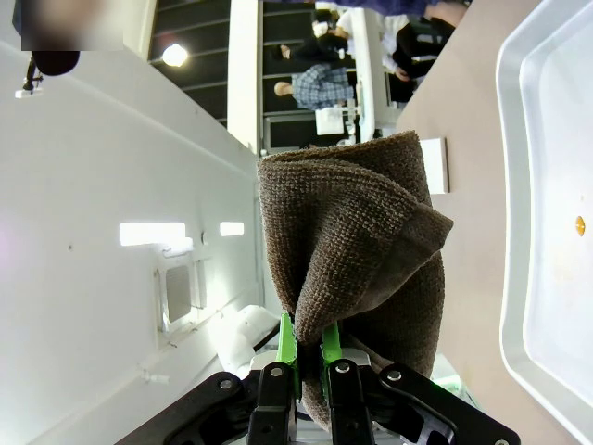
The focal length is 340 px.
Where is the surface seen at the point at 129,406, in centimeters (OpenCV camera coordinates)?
(-124.8, 133.4, 208.0)

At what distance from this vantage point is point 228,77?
5.82 meters

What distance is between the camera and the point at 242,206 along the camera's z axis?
17.459 ft

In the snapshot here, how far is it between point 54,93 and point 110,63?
2.203 feet

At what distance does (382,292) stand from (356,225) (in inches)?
1.13

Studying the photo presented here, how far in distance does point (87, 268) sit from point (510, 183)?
7.362 feet

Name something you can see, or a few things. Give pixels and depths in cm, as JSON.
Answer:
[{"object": "table", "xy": [463, 240], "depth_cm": 52.9}, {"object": "cloth", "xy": [351, 240], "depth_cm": 11.4}]

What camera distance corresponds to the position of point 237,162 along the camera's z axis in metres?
5.21

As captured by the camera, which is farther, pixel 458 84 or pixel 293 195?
pixel 458 84

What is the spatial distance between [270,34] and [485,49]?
253.08 inches

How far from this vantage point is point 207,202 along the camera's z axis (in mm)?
3983

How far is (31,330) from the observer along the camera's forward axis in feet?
4.41

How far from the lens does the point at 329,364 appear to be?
4.04 inches

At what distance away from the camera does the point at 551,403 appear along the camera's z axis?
21.0 cm

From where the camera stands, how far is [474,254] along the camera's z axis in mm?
483

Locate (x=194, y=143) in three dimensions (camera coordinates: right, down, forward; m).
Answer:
(-1.147, -0.964, 3.635)

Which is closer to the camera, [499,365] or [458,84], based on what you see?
[499,365]

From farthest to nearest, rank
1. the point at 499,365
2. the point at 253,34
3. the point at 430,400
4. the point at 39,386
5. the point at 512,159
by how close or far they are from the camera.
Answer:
1. the point at 253,34
2. the point at 39,386
3. the point at 499,365
4. the point at 512,159
5. the point at 430,400
